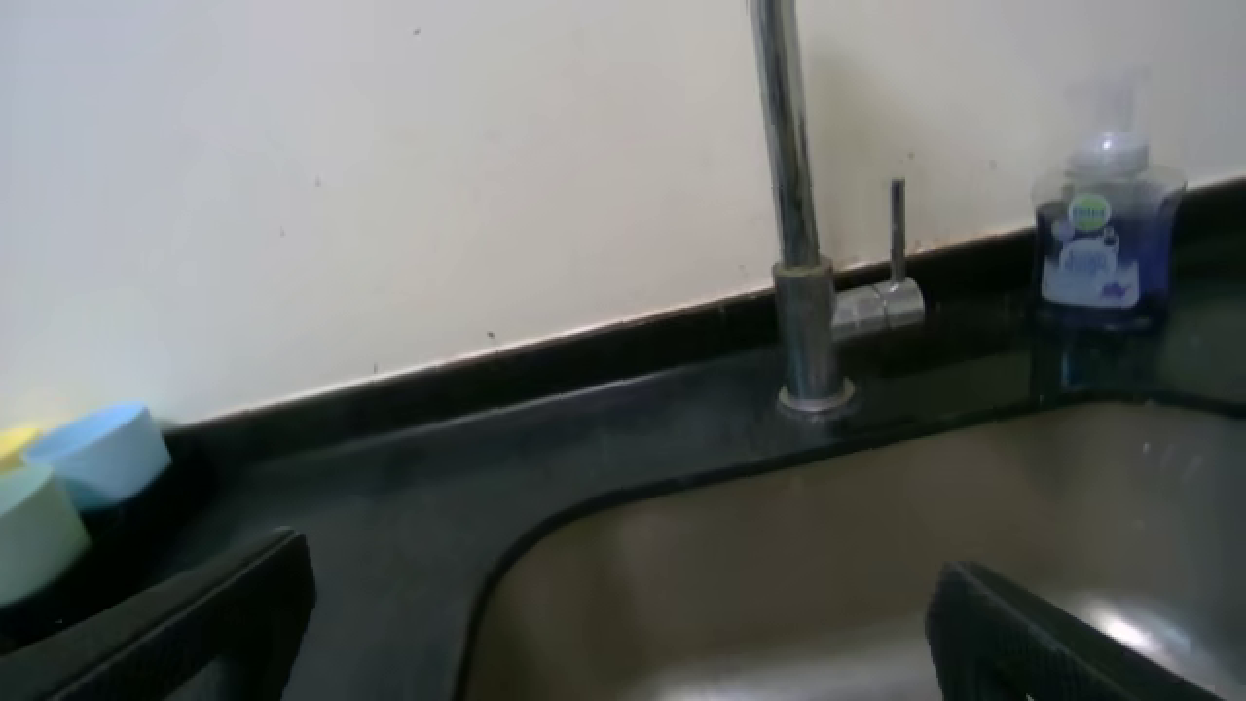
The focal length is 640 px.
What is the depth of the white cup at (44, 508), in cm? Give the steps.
Real size ≈ 7.5 cm
Edges: (44, 466), (44, 587)
Size in pixels = 587 - 466 = 121 px
Depth = focal length × real size / size in pixels = 640 × 7.5 / 121 = 39.7 cm
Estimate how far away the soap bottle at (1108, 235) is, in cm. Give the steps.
Real size ≈ 15.8 cm
Edges: (1108, 84), (1108, 330)
Size in pixels = 330 - 84 = 246 px
Depth = focal length × real size / size in pixels = 640 × 15.8 / 246 = 41.1 cm
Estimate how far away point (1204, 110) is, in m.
0.463
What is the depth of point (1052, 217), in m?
0.431
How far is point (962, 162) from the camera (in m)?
0.469
